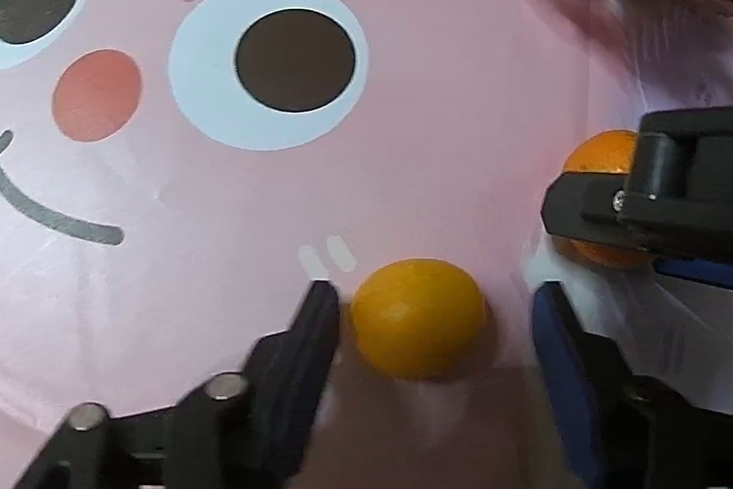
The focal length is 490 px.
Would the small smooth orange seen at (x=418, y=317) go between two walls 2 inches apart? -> yes
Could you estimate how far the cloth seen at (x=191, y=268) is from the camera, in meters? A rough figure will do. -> 0.13 meters, roughly.
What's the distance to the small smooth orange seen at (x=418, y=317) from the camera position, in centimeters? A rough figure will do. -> That's 11 centimeters.
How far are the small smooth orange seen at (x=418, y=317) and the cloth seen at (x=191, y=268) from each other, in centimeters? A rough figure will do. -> They're about 7 centimeters apart.
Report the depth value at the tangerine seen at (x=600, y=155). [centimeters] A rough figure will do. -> Around 14 centimeters.
